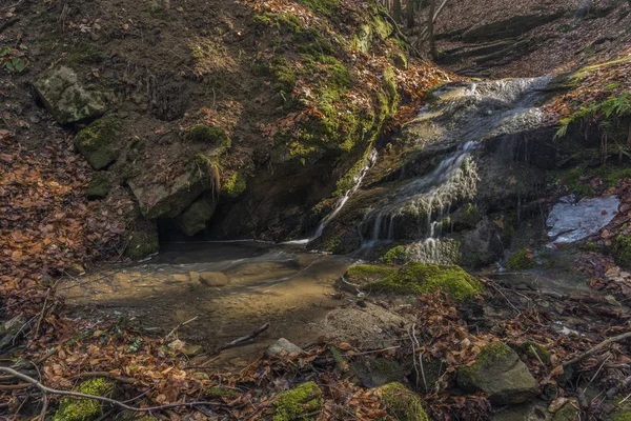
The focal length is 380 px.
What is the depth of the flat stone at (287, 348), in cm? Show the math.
Edge pixels: (265, 352), (303, 350)
Real size ≈ 36.8 cm
Size in the image = √((303 − 265)² + (352 − 350)²) = 38 px
Distance = focal length × real size ÷ size in the image = 380 × 36.8 ÷ 38 = 368.0 cm
